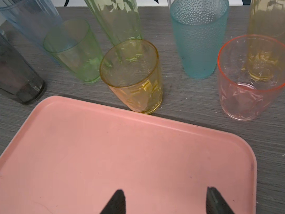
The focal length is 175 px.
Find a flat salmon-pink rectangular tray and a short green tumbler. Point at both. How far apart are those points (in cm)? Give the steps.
Flat salmon-pink rectangular tray: pixel (99, 169), depth ≈ 25.9 cm
Short green tumbler: pixel (74, 50), depth ≈ 28.2 cm
Difference across the image ≈ 17.7 cm
Depth difference = 28.2 − 25.9 = 2.3 cm
Straight-line distance = √(difference across the image² + depth difference²) = √(17.7² + 2.3²) = 17.8 cm
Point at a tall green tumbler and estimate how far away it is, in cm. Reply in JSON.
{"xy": [111, 1], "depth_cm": 26.5}
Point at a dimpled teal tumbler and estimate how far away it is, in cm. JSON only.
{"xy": [199, 37], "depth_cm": 23.3}
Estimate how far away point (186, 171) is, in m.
0.237
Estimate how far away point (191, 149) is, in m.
0.251
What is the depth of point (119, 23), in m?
0.294
